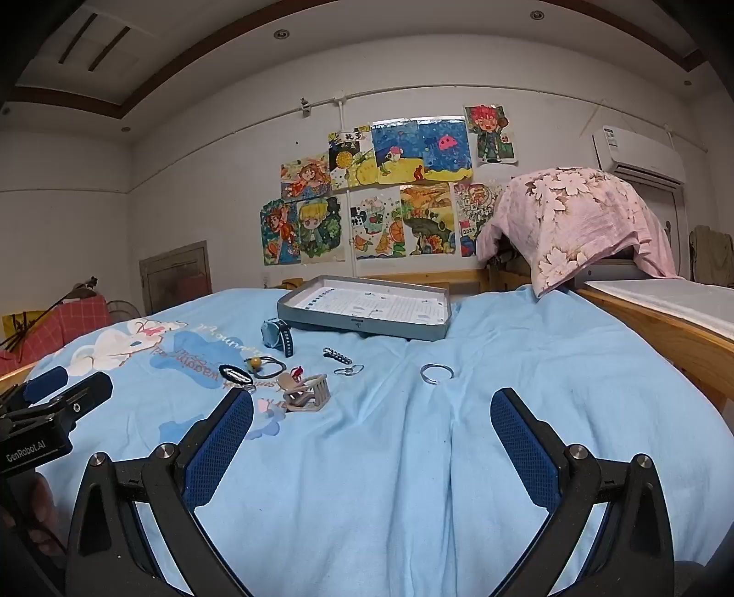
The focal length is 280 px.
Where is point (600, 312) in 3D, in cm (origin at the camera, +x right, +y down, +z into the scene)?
(39.4, 0.2, 36.1)

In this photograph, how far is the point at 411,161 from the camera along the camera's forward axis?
4.240 feet

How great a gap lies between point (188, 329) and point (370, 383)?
402 millimetres

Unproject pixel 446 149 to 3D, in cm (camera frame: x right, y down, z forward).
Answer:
(39.3, -82.1, 124.1)

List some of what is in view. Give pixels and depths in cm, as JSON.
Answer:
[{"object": "blue bedcover", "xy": [390, 459], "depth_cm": 18.4}, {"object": "gray tray", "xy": [363, 322], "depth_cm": 52.2}, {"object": "yellow bead", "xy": [255, 363], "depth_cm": 42.7}]

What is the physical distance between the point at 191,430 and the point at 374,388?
0.263 m

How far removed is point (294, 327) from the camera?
0.581 meters

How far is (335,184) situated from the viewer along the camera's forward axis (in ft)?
4.577

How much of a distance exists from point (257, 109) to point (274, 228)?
85.9 centimetres

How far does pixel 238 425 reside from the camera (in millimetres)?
89

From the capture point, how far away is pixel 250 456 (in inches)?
7.59

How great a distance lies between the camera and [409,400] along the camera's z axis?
0.922ft

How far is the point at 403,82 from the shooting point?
1193mm

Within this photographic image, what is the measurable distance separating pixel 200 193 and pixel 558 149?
2.258 meters

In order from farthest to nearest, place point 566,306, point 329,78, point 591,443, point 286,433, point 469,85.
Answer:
point 329,78, point 469,85, point 566,306, point 286,433, point 591,443

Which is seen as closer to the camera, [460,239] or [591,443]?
[591,443]

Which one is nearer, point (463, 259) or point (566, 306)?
point (566, 306)

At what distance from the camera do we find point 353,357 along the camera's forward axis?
1.548ft
